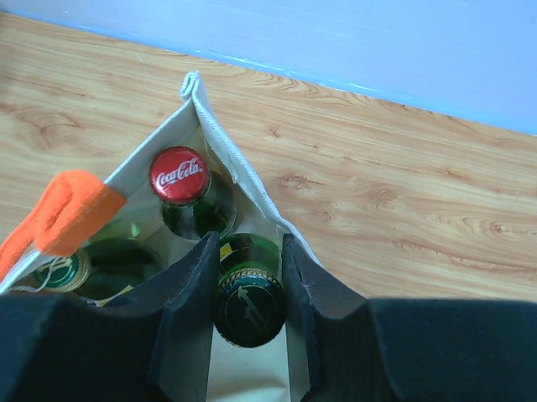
If arms enter from the left and right edges of the photo and the nearer arm always does the grasp, should the right arm take the red cap at pixel (178, 171)?
no
Of the right or left border of the picture, which does the red cap at pixel (178, 171) sit away from?
right
